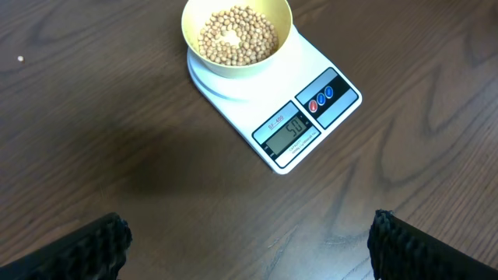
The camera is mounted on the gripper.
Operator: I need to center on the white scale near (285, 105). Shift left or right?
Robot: Going by the photo, right.
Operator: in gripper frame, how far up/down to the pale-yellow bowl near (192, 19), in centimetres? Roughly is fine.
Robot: It's 7 centimetres up in the gripper's frame.
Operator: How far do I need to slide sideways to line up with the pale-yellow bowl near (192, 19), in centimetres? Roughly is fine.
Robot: Estimate: 7 centimetres to the left.
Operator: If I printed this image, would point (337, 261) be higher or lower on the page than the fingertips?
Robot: In the image, point (337, 261) appears lower than the fingertips.
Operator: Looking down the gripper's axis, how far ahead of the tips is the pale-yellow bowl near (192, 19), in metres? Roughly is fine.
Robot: Something like 0.24 metres.
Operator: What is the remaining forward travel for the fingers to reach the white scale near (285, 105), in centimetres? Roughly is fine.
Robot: 23 centimetres from the fingertips.
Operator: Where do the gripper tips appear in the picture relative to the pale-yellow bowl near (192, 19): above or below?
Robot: In the picture, the gripper tips are below the pale-yellow bowl near (192, 19).
